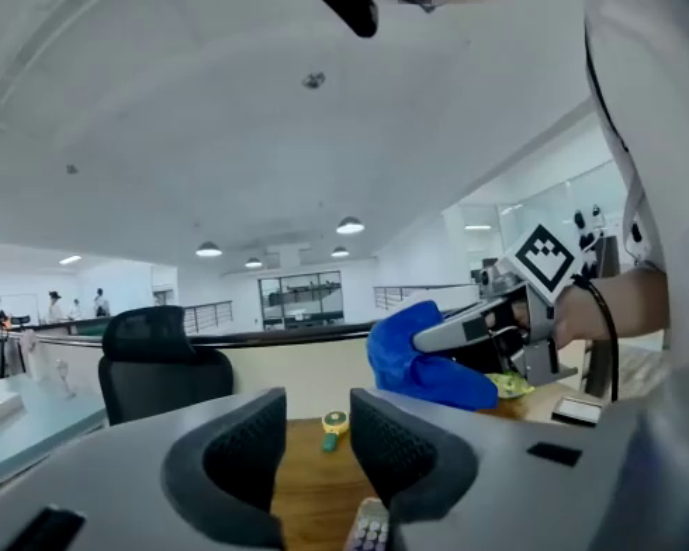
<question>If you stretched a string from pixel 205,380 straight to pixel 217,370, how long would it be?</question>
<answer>~4.9 centimeters</answer>
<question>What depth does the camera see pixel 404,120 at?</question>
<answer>~260.0 centimeters</answer>
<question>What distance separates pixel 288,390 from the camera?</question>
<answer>~62.8 centimeters</answer>
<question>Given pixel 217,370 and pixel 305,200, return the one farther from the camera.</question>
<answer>pixel 305,200</answer>
